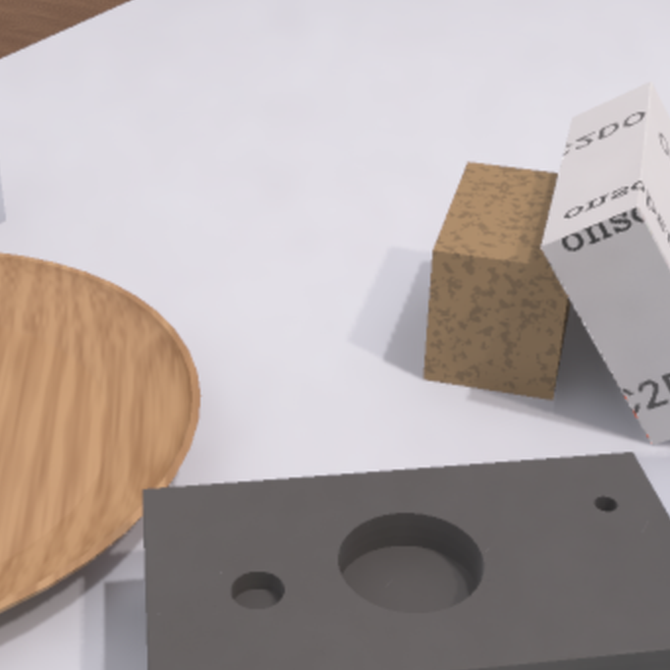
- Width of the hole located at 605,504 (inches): 0.2 inches
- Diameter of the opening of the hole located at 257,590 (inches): 0.4 inches
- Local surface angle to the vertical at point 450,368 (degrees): 0 deg
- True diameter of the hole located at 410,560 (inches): 1.2 inches
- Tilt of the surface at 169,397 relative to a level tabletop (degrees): 28 deg
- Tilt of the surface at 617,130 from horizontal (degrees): 33 deg
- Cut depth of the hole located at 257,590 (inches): 0.2 inches
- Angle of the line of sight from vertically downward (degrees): 58 deg
